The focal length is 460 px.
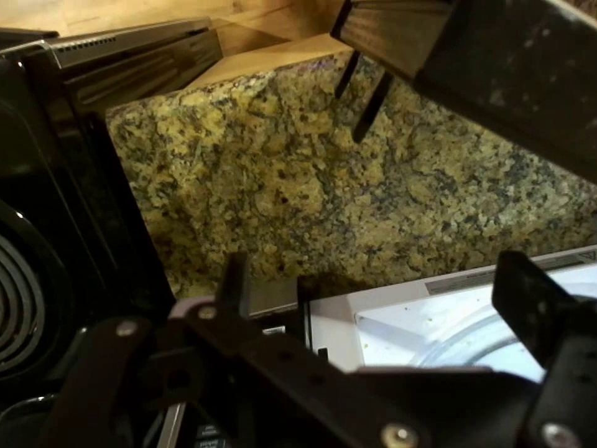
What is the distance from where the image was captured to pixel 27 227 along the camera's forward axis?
0.38m

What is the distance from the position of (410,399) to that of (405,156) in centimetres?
35.6

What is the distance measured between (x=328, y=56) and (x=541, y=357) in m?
0.32

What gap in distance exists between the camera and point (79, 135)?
382 mm

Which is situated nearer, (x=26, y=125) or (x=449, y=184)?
(x=26, y=125)

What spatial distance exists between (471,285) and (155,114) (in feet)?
1.07

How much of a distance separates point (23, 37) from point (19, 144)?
0.11 metres

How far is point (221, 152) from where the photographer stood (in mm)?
417

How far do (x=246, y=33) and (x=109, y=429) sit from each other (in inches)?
46.21

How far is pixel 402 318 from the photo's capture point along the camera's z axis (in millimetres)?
410

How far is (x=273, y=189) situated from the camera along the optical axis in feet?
1.42

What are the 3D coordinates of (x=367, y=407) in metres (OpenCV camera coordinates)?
(0.011, 0.030, 0.075)

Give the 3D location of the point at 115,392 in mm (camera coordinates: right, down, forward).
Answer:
(-35, 32, 85)

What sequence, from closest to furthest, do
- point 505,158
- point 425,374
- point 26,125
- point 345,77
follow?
point 425,374
point 26,125
point 345,77
point 505,158

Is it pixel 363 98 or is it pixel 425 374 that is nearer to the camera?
pixel 425 374

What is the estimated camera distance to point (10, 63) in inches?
12.84

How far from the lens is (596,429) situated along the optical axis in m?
0.07

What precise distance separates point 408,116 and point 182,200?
224 mm

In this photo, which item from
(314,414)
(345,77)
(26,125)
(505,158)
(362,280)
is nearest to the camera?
(314,414)

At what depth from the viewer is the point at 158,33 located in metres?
0.67

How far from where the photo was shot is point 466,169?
429 millimetres

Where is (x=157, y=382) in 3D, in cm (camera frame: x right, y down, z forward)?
(-3.4, 3.8, 11.0)

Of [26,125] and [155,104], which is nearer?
[26,125]
